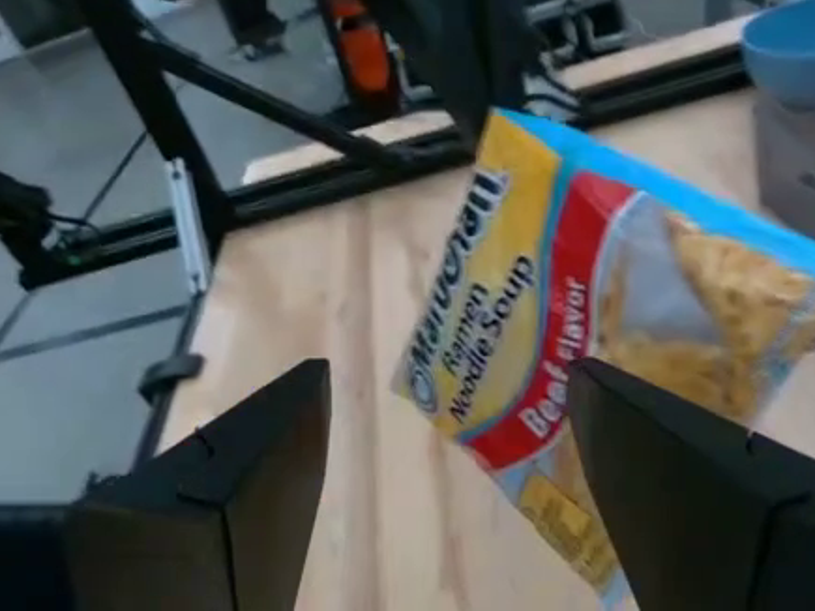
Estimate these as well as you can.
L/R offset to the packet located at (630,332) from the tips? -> right: 50 millimetres
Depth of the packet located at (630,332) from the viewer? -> 151 millimetres
